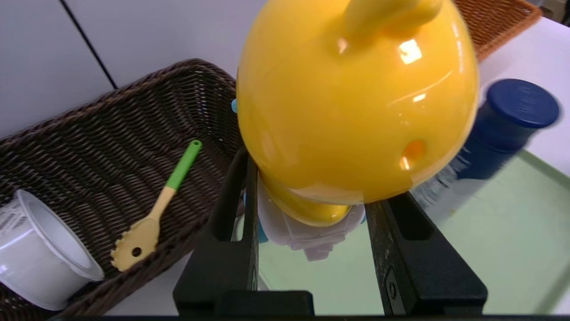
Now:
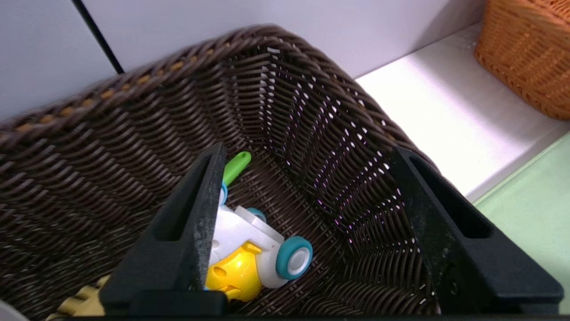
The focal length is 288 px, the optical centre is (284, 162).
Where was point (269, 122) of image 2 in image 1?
[206, 115]
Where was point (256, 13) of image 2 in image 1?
[187, 52]
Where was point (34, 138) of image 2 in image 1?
[73, 122]
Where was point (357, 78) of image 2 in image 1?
hidden
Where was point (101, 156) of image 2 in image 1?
[105, 135]
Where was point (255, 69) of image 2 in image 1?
[190, 83]
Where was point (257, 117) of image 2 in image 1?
[197, 112]
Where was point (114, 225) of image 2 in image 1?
[113, 183]
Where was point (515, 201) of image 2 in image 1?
hidden
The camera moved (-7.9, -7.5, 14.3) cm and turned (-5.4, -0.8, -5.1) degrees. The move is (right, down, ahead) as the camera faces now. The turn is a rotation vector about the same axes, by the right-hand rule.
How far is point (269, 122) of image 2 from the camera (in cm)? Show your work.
Same point in image 1: (206, 115)
Lens distortion: small
With the camera's turn undone = (206, 115) rotated by (5.4, 0.8, 5.1) degrees = (214, 80)
Parallax in x = 214 - 269 = -55 px
Pixels from centre = 214 - 284 = -70 px
Depth = (focal length * move right - pixels from centre * move ahead) / parallax = (288 * (-7.9) - (-70) * 14.3) / (-55) = (-2275.2 - (-1001)) / (-55) = -1274.2 / (-55) = 23.2 cm
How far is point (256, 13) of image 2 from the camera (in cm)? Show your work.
Same point in image 1: (187, 52)
Lens distortion: small
With the camera's turn undone = (187, 52) rotated by (5.4, 0.8, 5.1) degrees = (199, 12)
Parallax in x = 199 - 256 = -57 px
Pixels from centre = 199 - 284 = -85 px
Depth = (focal length * move right - pixels from centre * move ahead) / parallax = (288 * (-7.9) - (-85) * 14.3) / (-57) = (-2275.2 - (-1215.5)) / (-57) = -1059.7 / (-57) = 18.6 cm
